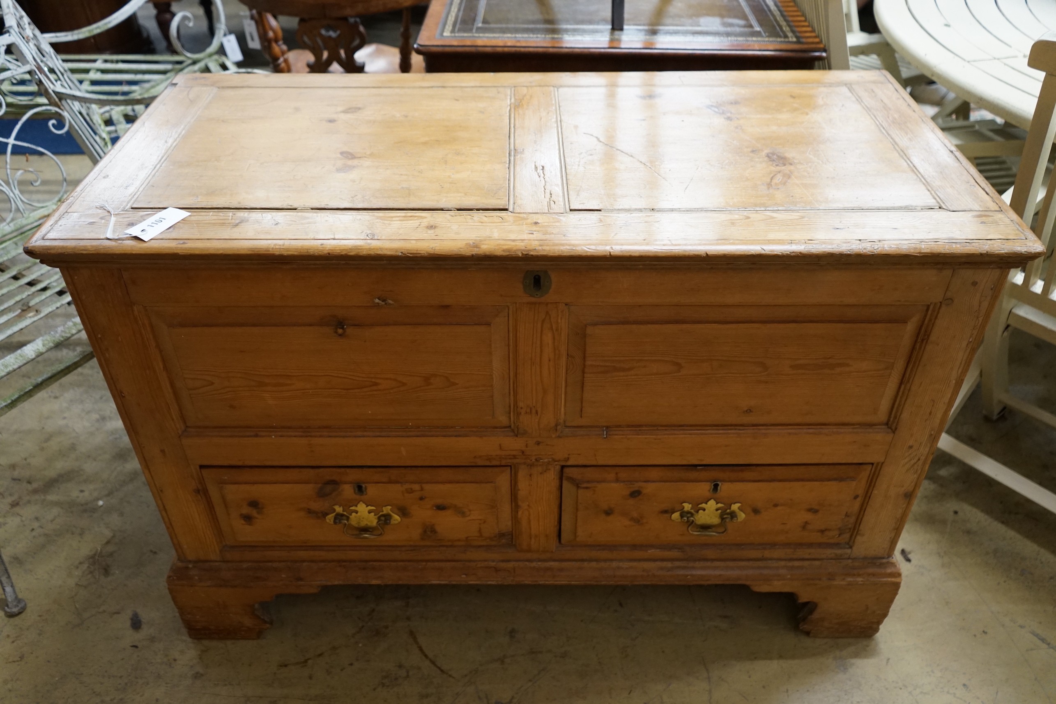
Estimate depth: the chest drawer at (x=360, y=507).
1.52 m
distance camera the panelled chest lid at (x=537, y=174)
1.38 m
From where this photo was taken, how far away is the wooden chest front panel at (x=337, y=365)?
1.36 m
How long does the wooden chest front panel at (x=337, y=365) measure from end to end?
0.46 m
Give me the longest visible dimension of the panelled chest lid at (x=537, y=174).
1.21 m
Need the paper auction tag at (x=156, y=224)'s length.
0.08 m
